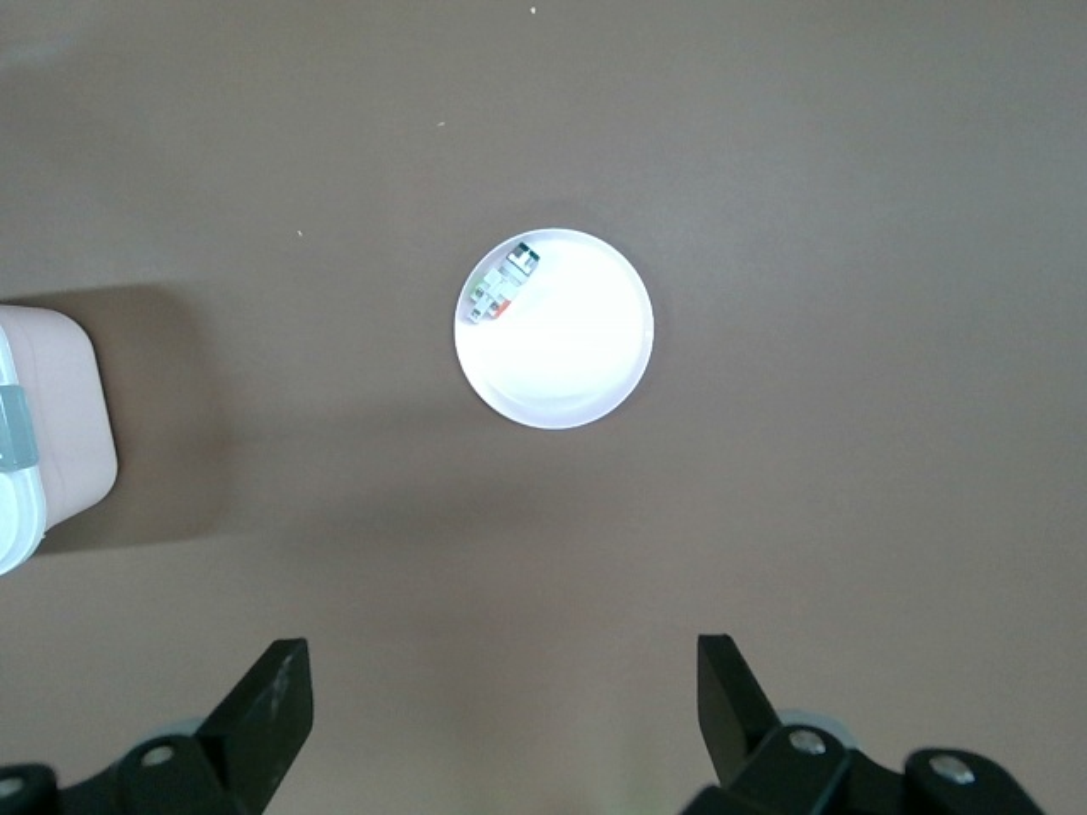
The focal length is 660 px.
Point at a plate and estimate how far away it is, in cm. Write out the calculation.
Pixel: (564, 355)
Edge pixels: (454, 329), (653, 329)
Size in the image = 653 - 454 = 199 px
Real size ≈ 18.5 cm
Depth = focal length * real size / size in the image = 660 * 18.5 / 199 = 61.4 cm
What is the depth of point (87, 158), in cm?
61.4
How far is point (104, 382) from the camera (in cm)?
64.6
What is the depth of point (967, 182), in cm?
59.6
